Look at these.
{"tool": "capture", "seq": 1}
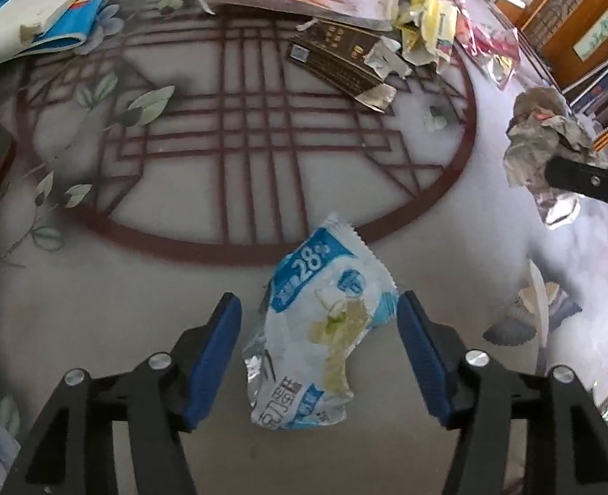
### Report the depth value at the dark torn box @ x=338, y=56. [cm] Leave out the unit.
18.3

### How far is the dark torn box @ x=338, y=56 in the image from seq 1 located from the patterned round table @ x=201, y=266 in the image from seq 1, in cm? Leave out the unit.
15.9

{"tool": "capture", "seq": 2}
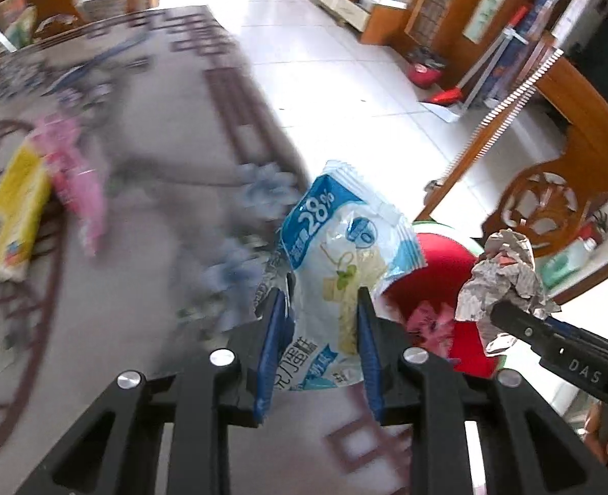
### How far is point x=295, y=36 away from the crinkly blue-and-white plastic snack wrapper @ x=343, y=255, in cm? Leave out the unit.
232.2

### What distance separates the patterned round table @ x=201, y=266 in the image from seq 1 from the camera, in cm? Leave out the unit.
15.2

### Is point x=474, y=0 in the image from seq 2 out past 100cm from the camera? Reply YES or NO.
YES

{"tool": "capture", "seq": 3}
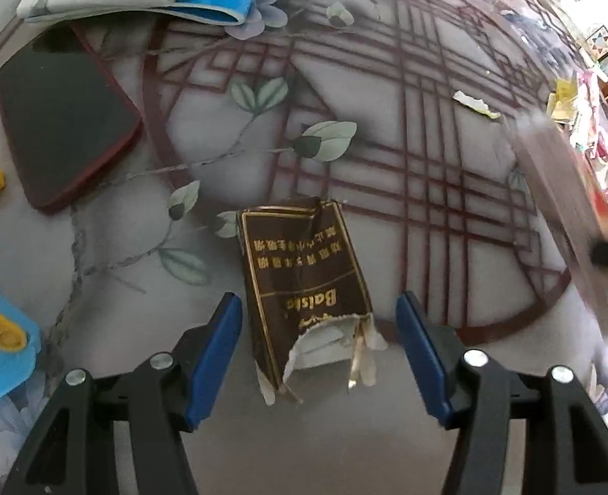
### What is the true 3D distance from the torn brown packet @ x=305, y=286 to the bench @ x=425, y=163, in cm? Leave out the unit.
11.4

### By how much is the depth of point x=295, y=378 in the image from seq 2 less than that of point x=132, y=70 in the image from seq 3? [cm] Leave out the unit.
3.1

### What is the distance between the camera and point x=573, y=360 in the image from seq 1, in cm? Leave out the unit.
17.8

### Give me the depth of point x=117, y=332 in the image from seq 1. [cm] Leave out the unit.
13.4

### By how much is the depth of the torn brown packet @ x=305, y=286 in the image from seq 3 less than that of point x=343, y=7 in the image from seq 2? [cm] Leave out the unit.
189.1

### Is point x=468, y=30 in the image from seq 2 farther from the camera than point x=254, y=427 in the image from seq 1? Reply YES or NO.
YES

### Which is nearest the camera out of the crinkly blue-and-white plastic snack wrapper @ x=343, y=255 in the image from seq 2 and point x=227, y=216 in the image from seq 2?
crinkly blue-and-white plastic snack wrapper @ x=343, y=255 in the image from seq 2

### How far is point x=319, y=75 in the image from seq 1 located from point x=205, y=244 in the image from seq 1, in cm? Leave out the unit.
14.6

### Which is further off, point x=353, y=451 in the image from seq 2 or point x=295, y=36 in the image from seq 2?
point x=295, y=36 in the image from seq 2

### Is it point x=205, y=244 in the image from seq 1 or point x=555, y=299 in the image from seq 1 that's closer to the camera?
point x=205, y=244 in the image from seq 1

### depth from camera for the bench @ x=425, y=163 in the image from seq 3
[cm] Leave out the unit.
18.3

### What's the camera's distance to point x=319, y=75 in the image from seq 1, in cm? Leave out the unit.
20.5

